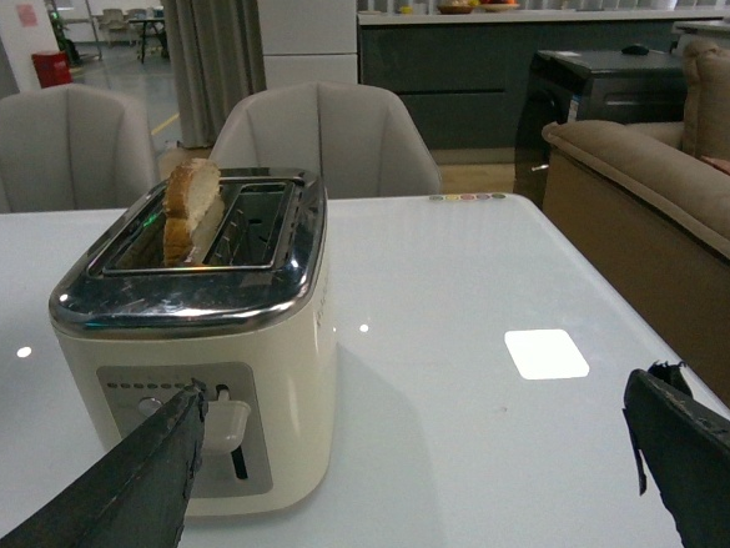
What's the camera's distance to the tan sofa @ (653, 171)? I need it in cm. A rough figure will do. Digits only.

123

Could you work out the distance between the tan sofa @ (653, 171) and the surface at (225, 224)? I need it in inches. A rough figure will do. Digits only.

48

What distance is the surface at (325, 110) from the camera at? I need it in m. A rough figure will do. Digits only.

1.04

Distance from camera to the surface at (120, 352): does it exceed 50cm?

No

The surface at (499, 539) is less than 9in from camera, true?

No

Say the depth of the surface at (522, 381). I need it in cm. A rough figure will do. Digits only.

48

